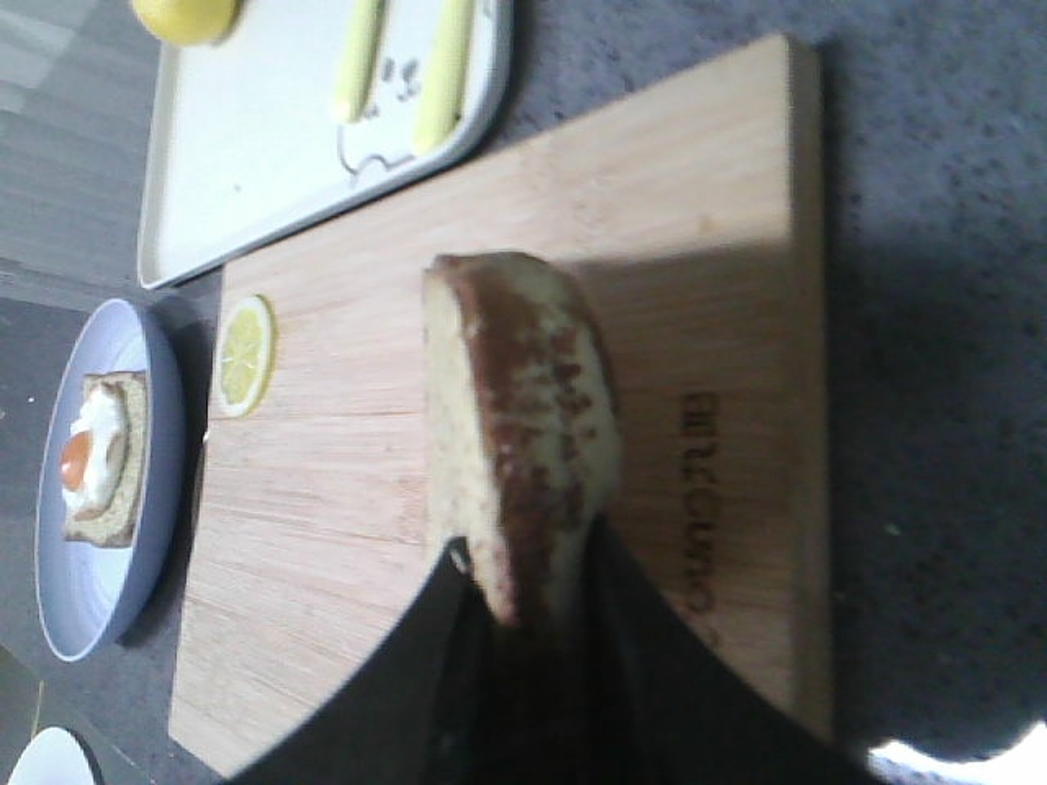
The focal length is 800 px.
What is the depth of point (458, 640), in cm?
8.4
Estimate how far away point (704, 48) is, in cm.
23.4
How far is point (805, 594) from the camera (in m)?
0.172
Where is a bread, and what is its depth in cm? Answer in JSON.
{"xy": [525, 450], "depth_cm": 9.1}
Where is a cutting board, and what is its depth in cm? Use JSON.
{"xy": [674, 197], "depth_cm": 21.0}
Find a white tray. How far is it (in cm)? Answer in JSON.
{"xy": [252, 159], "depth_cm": 45.8}
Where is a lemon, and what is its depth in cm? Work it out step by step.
Location: (249, 334)
Edge pixels: (246, 298), (246, 412)
Size in the image = 412 − 298 = 114 px
Physical size ≈ 5.7 cm
Depth = focal length × physical size ÷ size in the image = 800 × 5.7 ÷ 114 = 40.0 cm
